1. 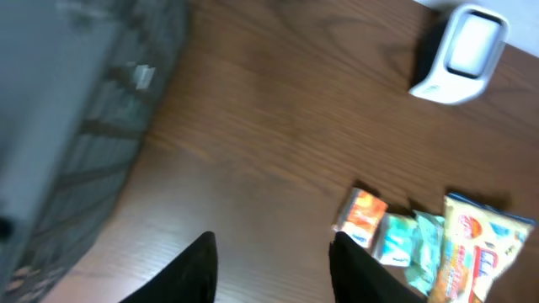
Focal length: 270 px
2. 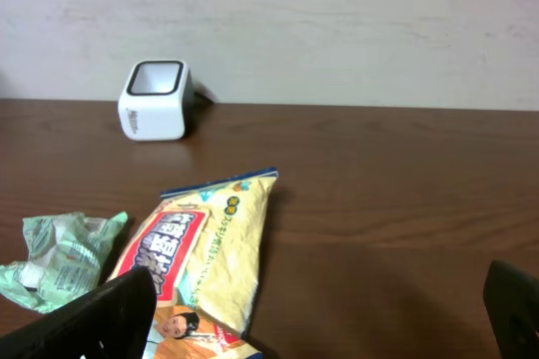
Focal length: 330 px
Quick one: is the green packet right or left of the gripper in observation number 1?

Right.

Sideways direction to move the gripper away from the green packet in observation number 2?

Right.

